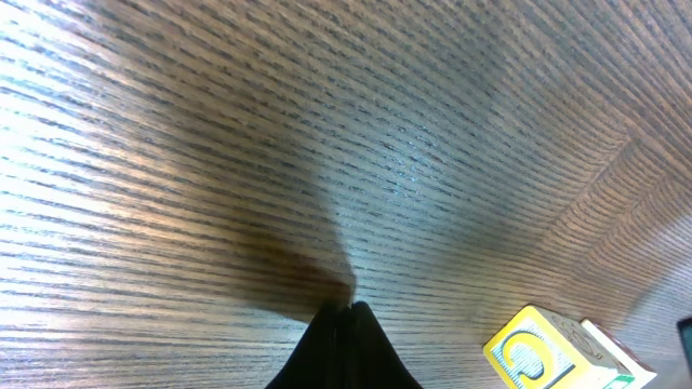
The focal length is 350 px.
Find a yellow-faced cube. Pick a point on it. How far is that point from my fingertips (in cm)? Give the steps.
Where the fingertips would meet: at (344, 319), depth ≈ 9.5 cm
Yellow-faced cube: at (544, 354), depth ≈ 13.0 cm
Forward = object depth − fingertip depth = 13.0 − 9.5 = 3.5 cm
Right of the fingertips ≈ 7.4 cm
Down from the fingertips ≈ 2.6 cm
Distance = √(forward² + right² + down²) = √(3.5² + 7.4² + 2.6²) = 8.6 cm
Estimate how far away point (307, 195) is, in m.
0.074
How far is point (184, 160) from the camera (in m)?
0.061
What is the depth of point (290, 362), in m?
0.062
